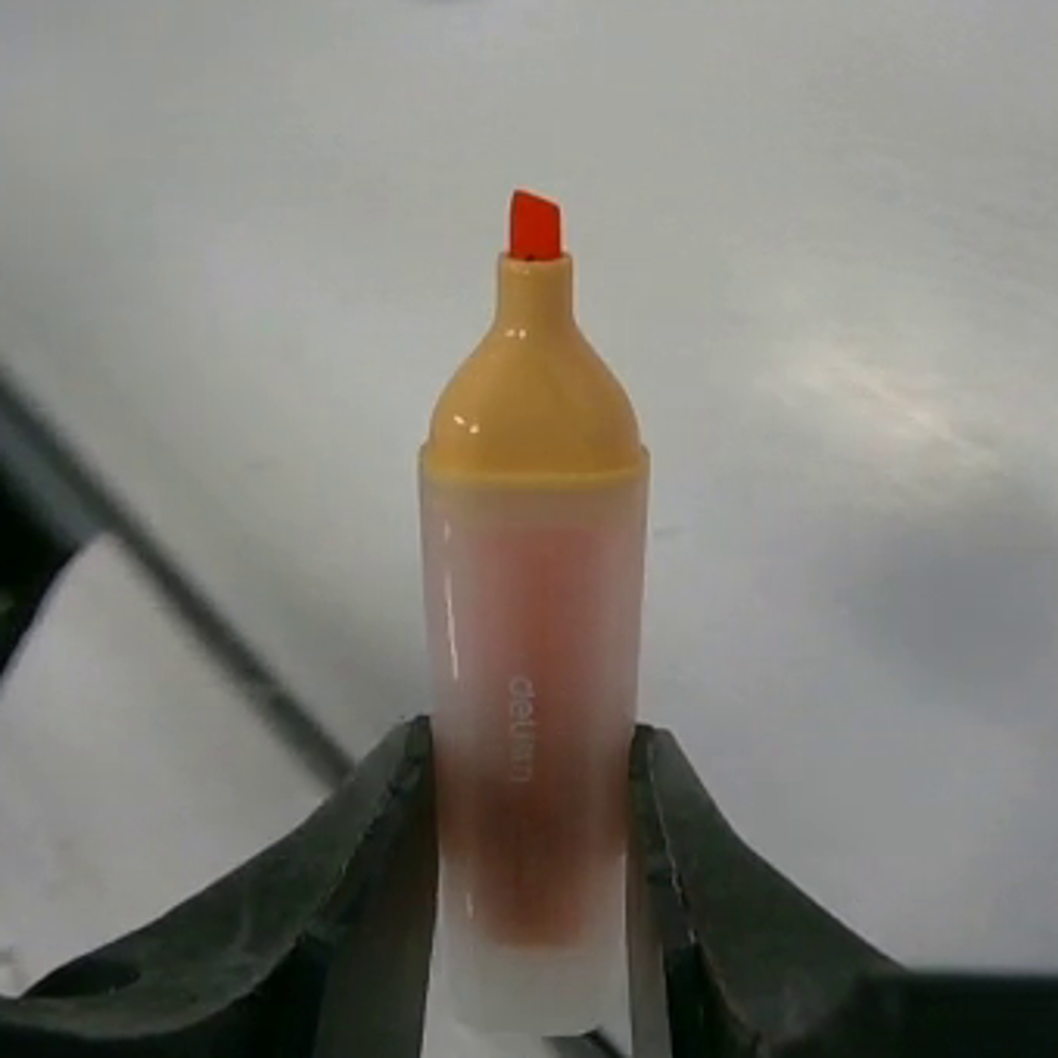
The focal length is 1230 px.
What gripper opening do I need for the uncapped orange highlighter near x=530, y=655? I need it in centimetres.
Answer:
2.3 centimeters
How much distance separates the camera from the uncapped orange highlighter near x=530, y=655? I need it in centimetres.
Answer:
13.0 centimeters
